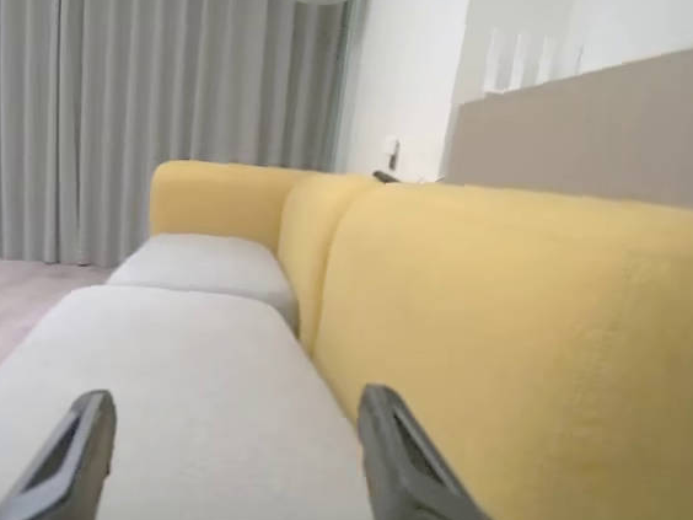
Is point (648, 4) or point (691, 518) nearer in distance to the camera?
point (691, 518)

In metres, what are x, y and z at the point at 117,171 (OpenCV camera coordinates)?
(-1.328, -0.527, 3.455)

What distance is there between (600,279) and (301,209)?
1.651 meters

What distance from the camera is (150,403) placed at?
0.735 metres

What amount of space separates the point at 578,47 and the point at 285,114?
6.930 ft

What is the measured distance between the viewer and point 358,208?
1.407 meters

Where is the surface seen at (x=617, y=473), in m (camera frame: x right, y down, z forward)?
(0.208, 0.166, 0.490)

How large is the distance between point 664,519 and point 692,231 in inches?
8.95

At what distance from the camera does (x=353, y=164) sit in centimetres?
305.2

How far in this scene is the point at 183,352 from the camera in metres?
0.971

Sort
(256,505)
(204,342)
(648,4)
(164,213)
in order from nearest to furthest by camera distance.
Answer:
(256,505) → (204,342) → (648,4) → (164,213)

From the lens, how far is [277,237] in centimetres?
275.3

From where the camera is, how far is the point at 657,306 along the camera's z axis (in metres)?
0.493

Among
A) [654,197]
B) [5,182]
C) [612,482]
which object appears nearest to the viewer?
[612,482]

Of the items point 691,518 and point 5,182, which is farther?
point 5,182

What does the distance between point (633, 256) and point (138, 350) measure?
27.76 inches

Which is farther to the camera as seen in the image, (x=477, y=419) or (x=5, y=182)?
(x=5, y=182)

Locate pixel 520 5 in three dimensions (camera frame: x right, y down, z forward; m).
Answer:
(0.434, -0.648, 1.784)

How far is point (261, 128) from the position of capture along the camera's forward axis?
3.602 m

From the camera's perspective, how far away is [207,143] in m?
3.546

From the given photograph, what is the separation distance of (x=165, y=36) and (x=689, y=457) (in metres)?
3.488

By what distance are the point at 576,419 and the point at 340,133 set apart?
3.159m

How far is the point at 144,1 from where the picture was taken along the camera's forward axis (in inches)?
133.35
